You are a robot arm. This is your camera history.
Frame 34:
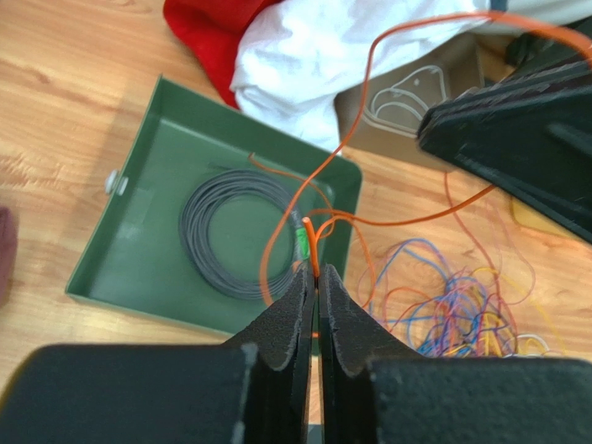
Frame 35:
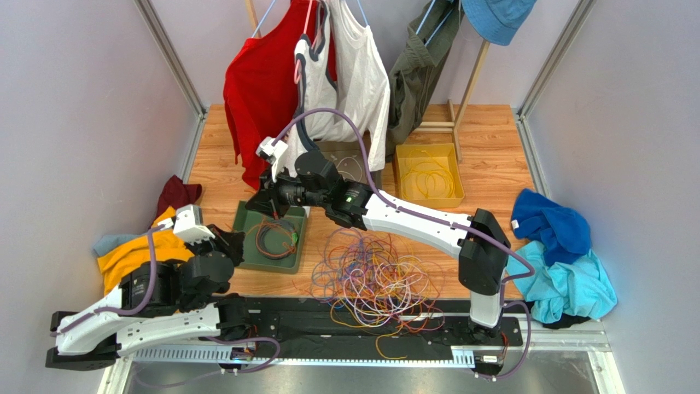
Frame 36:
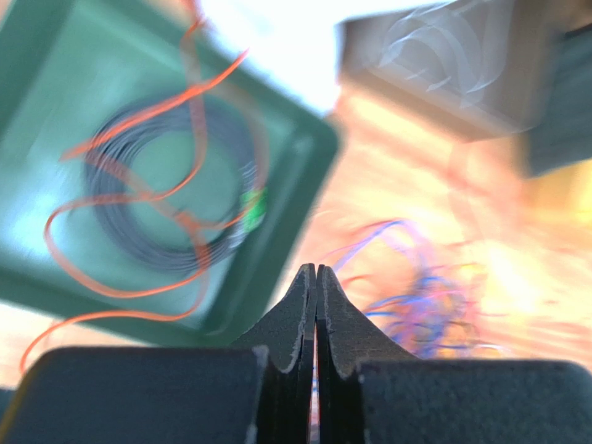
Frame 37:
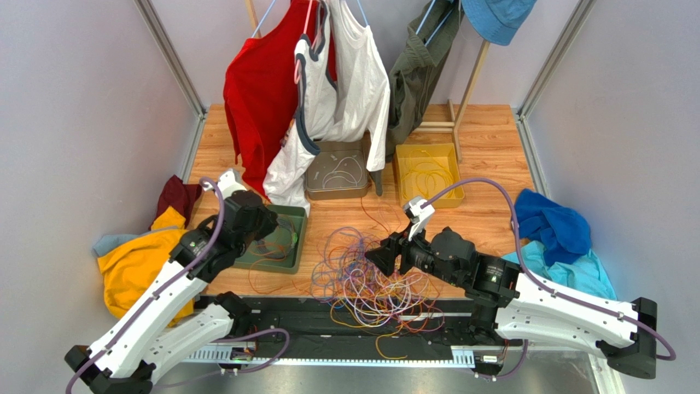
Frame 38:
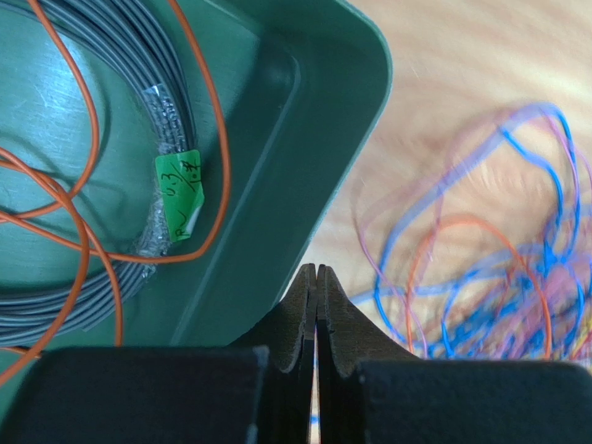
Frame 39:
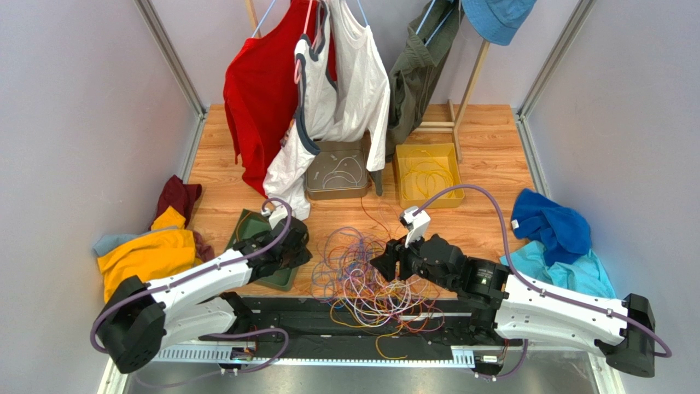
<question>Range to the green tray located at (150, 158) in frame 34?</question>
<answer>It's about 37.2 centimetres away.</answer>
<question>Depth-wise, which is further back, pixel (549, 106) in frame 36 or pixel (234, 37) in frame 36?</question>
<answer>Farther: pixel (549, 106) in frame 36</answer>
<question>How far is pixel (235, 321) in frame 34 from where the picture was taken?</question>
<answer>36.0 centimetres, roughly.</answer>
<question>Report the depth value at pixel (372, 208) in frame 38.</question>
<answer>That's 17.7 centimetres.</answer>
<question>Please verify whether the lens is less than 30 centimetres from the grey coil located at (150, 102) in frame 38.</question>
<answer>yes</answer>
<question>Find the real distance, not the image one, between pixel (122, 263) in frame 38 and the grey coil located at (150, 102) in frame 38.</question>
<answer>roughly 5.9 centimetres</answer>
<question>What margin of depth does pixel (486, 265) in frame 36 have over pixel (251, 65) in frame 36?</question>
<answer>14.7 centimetres.</answer>
